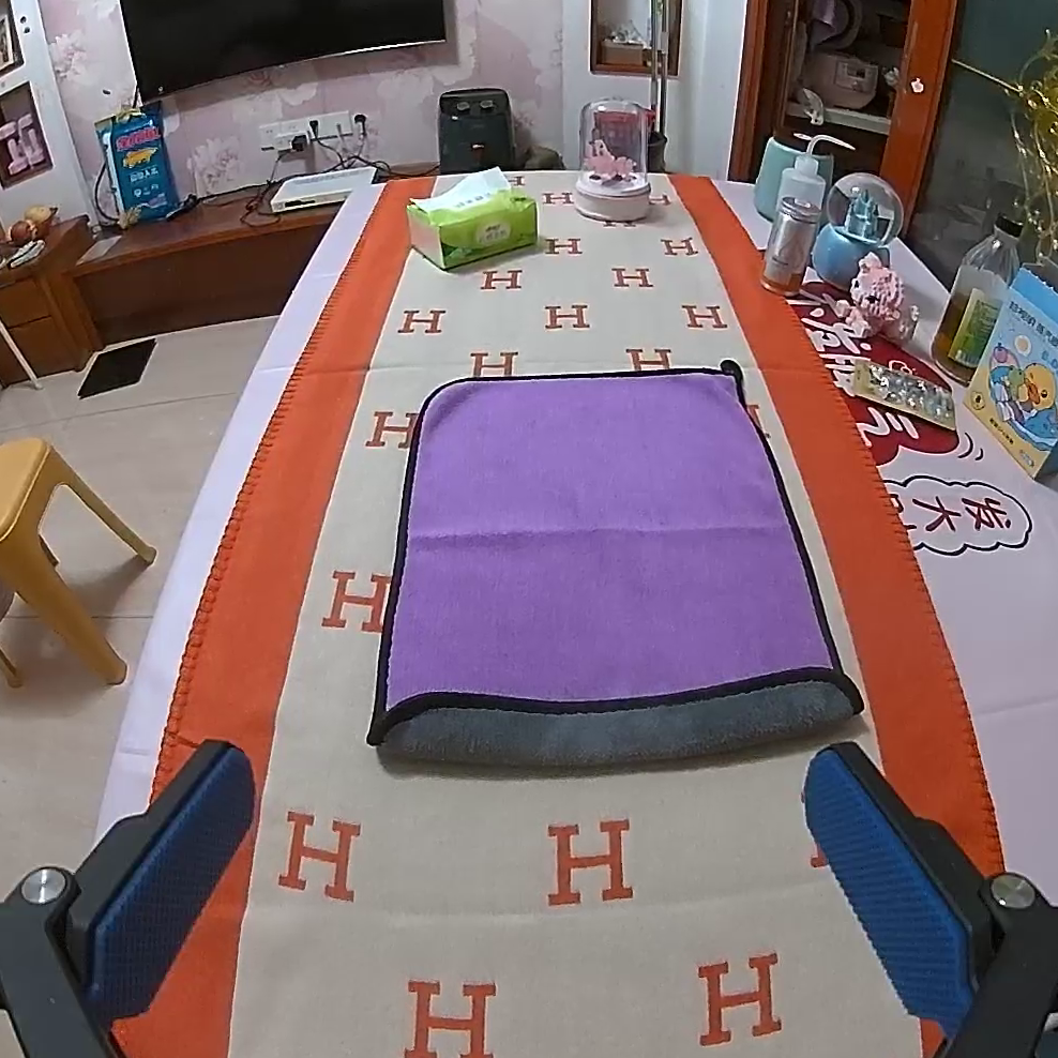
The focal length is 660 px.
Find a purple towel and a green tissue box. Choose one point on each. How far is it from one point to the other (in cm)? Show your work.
Purple towel: at (601, 591), depth ≈ 43.4 cm
Green tissue box: at (452, 233), depth ≈ 69.0 cm
Difference in the image plane ≈ 41.8 cm
Depth difference = 69.0 - 43.4 = 25.6 cm
Total distance = √(difference in the image plane² + depth difference²) = √(41.8² + 25.6²) = 49.0 cm
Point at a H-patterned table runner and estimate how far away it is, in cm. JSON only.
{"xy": [541, 963], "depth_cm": 29.5}
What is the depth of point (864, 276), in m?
0.611
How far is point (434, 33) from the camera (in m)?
1.579
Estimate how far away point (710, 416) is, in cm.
53.8
